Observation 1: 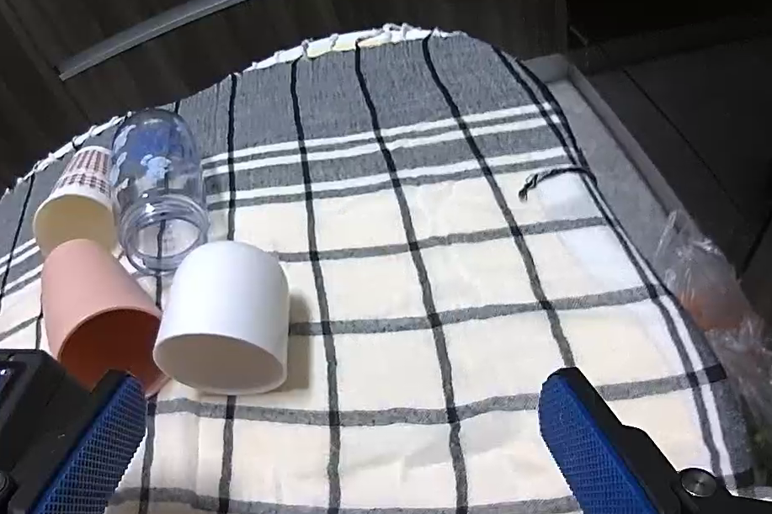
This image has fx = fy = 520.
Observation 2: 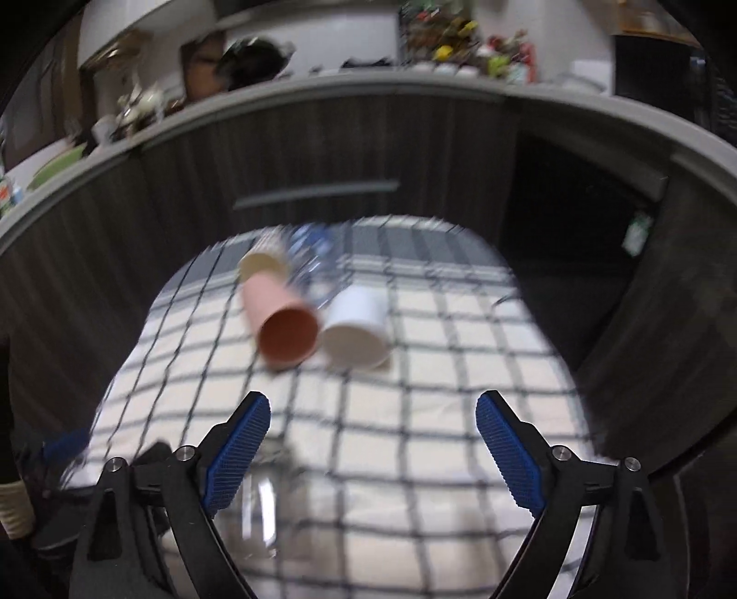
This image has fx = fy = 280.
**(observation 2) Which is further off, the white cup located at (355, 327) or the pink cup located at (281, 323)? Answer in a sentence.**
I'd go with the pink cup.

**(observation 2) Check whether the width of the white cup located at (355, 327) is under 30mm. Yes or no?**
no

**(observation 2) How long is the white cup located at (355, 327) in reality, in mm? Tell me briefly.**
Around 82mm long.

